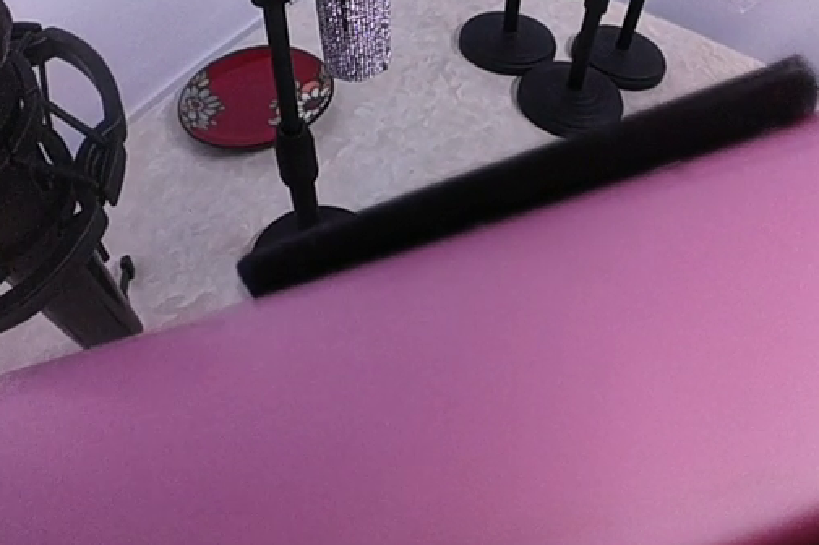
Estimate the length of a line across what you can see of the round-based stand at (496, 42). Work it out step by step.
True size ≈ 11.0 cm
Opposite edges: (459, 37), (555, 51)
Size in the image = √((555 − 459)² + (51 − 37)²) = 97 px
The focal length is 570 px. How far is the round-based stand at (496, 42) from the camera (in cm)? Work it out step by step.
Depth = focal length × true size / size in the image = 570 × 11.0 / 97 = 64.6 cm
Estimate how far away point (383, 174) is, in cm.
50.2
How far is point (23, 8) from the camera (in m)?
0.360
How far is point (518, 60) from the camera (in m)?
0.613
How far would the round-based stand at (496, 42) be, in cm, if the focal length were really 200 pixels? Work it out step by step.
Depth = focal length × true size / size in the image = 200 × 11.0 / 97 = 22.7 cm
